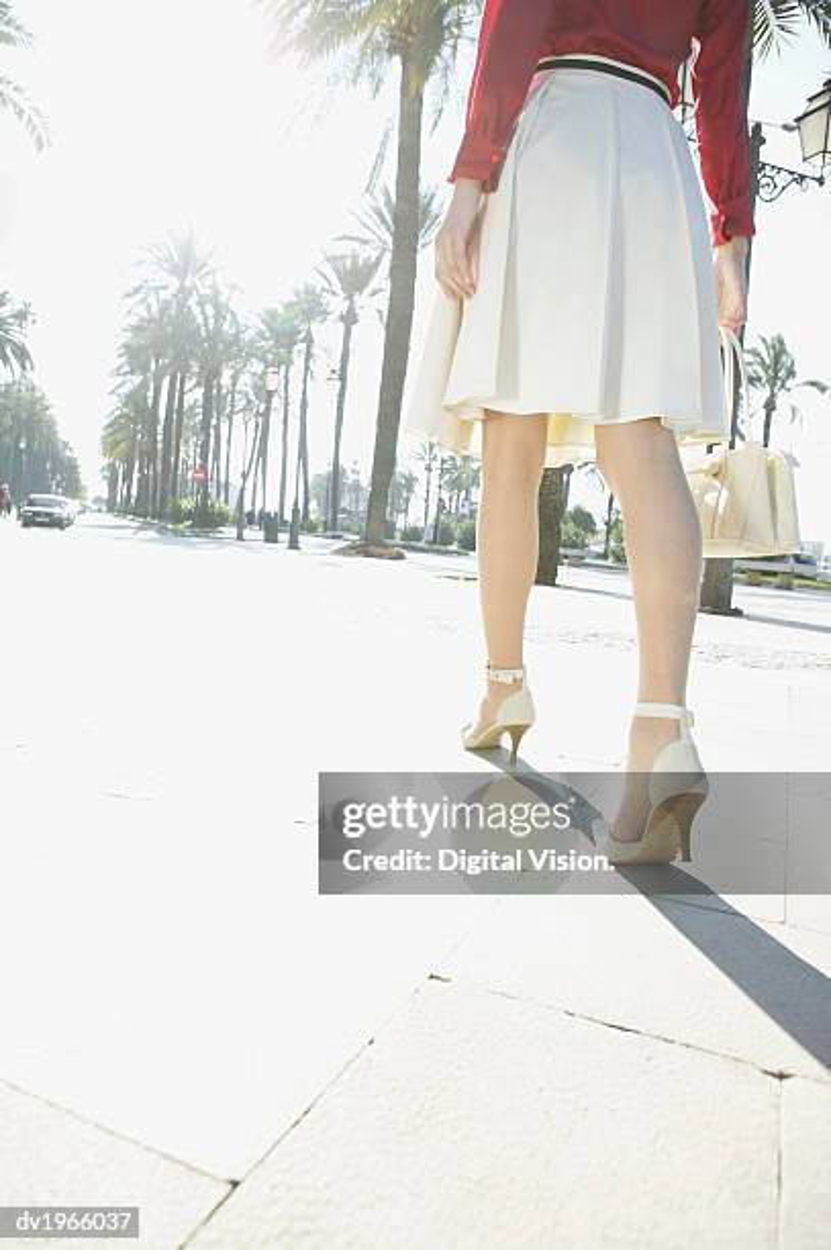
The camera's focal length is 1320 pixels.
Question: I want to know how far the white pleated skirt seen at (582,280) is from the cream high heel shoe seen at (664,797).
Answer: 0.7 meters

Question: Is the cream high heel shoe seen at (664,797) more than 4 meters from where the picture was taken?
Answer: no

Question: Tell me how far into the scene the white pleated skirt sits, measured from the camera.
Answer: 1.8 meters

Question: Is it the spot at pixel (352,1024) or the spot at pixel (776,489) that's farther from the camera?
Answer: the spot at pixel (776,489)

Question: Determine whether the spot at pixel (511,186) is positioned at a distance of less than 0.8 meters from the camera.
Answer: no

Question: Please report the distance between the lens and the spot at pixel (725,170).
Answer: 2.0 meters

